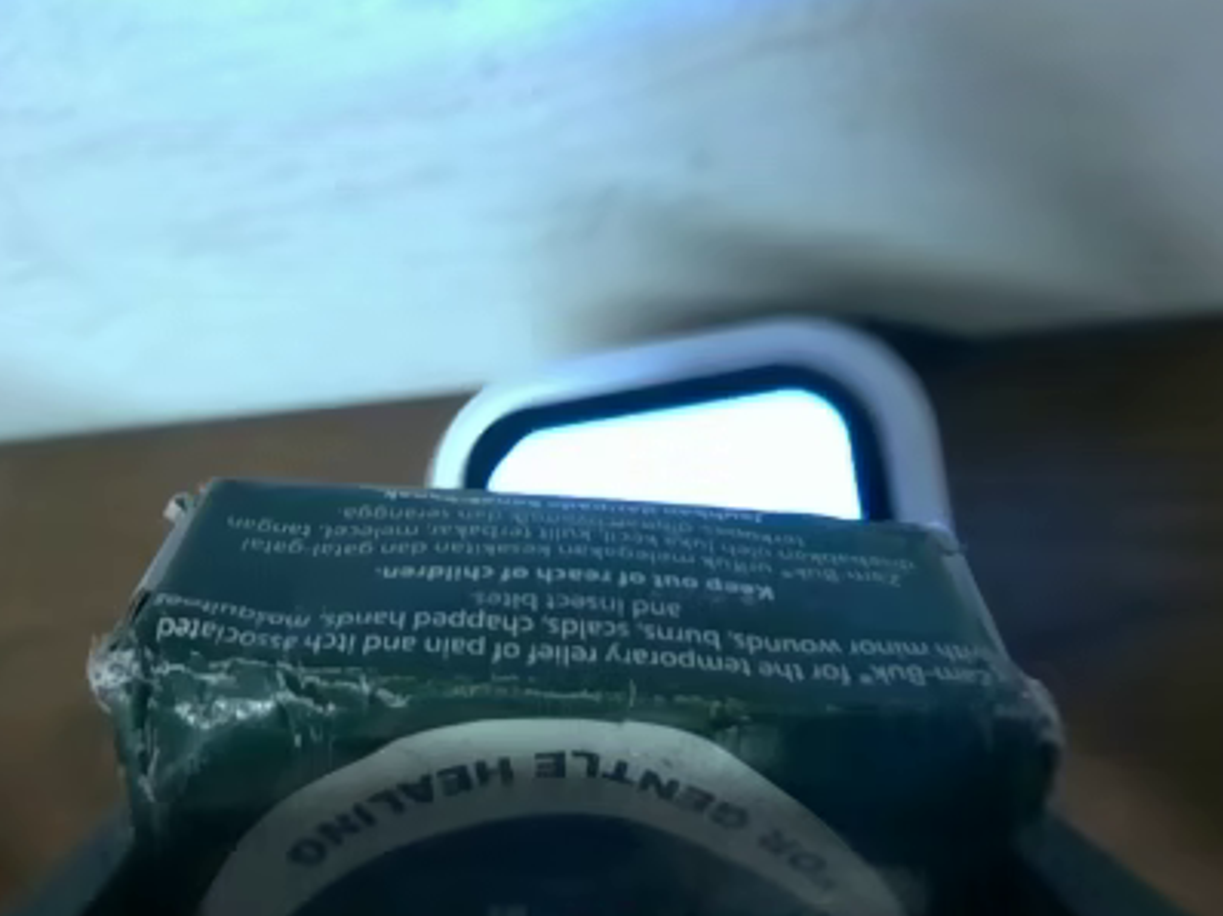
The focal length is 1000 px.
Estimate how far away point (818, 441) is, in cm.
16.3
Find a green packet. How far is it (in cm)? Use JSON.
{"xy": [588, 760], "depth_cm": 6.5}
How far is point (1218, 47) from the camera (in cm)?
16.4
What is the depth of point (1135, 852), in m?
0.198
